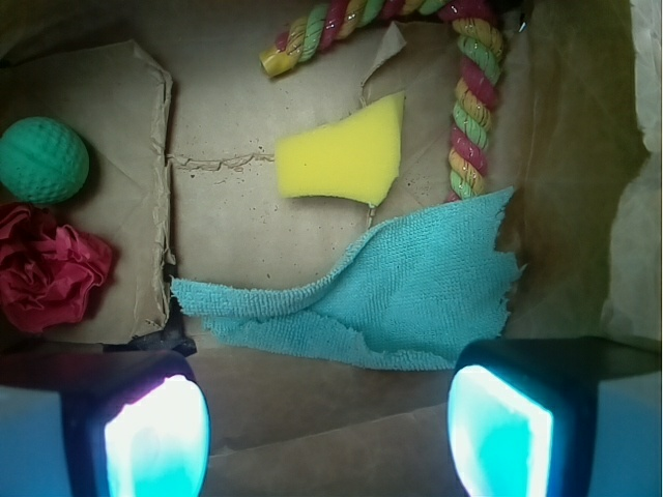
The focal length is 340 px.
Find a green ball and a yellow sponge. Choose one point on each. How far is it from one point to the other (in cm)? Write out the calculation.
Green ball: at (41, 159), depth ≈ 14.0 cm
Yellow sponge: at (347, 155), depth ≈ 14.8 cm
Difference in the image plane ≈ 13.3 cm
Depth difference = 14.8 − 14.0 = 0.8 cm
Distance = √(difference in the image plane² + depth difference²) = √(13.3² + 0.8²) = 13.3 cm
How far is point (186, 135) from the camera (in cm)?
17.6
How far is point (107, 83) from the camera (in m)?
0.169
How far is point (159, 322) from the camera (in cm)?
18.2
